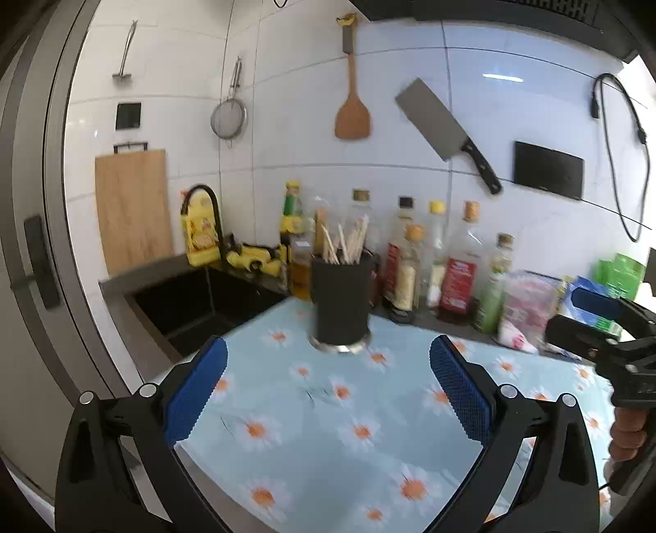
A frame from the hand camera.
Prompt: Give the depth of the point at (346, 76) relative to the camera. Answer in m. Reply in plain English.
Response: The photo places the point at (346, 76) at a depth of 0.496m.

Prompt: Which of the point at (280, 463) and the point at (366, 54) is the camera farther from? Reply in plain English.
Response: Between the point at (280, 463) and the point at (366, 54), the greater distance from the camera belongs to the point at (366, 54).

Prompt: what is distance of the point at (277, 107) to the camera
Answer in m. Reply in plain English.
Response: The range from the camera to the point at (277, 107) is 0.630m.

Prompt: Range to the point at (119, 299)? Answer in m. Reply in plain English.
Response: The camera sees the point at (119, 299) at a depth of 0.544m.

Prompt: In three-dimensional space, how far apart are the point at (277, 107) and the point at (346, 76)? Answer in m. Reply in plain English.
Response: From the point at (277, 107) to the point at (346, 76) it is 0.236m.

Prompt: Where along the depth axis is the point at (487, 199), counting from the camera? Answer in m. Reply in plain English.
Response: The depth at the point at (487, 199) is 0.428m.

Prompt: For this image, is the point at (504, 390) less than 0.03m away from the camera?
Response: No.

